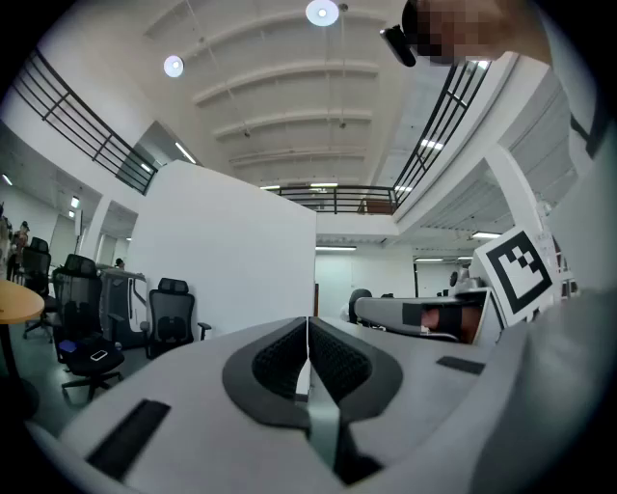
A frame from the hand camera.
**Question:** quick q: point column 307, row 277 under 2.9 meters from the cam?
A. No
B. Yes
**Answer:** B

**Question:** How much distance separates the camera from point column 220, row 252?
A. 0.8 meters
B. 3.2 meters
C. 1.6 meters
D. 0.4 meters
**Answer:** C

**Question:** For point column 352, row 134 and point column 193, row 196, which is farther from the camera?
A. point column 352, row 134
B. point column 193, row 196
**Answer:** A

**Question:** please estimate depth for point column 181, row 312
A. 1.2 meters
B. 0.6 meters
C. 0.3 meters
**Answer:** A

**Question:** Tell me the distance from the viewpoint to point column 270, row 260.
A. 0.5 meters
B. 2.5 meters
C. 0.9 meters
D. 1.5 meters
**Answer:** D

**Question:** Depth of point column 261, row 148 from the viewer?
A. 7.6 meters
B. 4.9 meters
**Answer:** B

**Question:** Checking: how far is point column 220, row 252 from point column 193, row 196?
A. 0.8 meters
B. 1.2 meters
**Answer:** B

